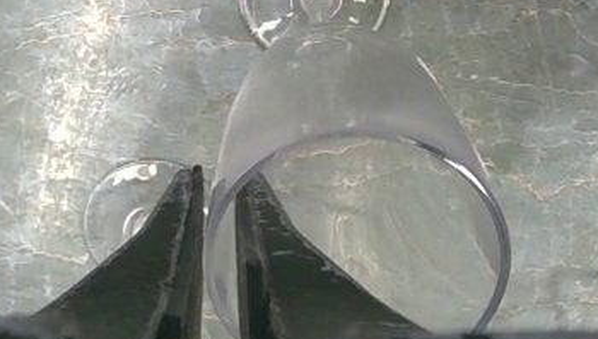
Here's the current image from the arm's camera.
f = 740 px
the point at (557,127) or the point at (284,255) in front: the point at (284,255)
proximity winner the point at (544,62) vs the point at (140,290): the point at (140,290)
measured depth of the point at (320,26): 33 cm
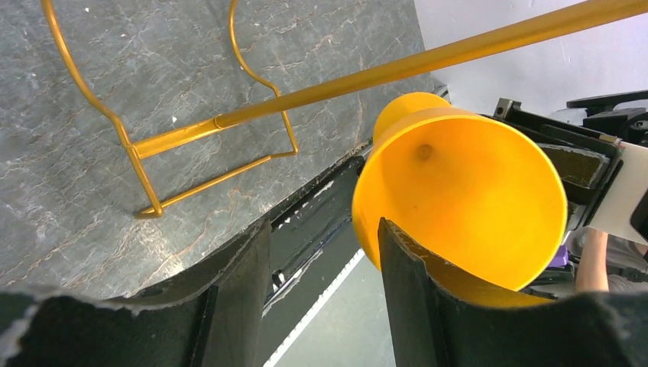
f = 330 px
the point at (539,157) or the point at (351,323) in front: the point at (539,157)
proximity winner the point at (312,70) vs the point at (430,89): the point at (312,70)
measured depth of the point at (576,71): 60 cm
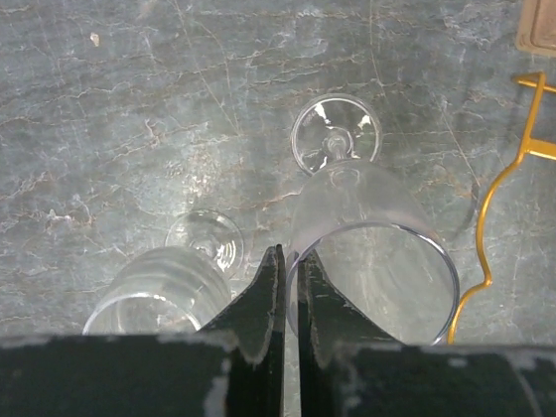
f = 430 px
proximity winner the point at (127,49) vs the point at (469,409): the point at (469,409)
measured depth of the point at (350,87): 36 cm
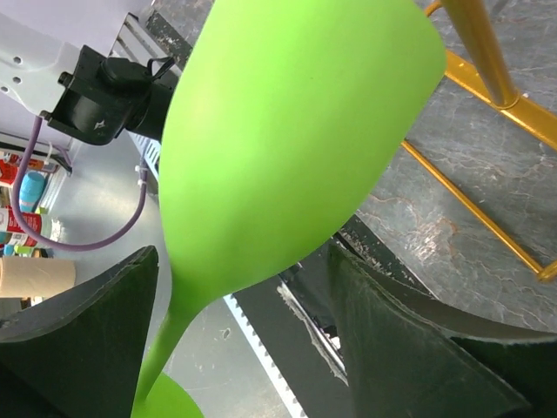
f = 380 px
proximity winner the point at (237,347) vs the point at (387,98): the point at (387,98)
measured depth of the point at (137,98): 37 cm
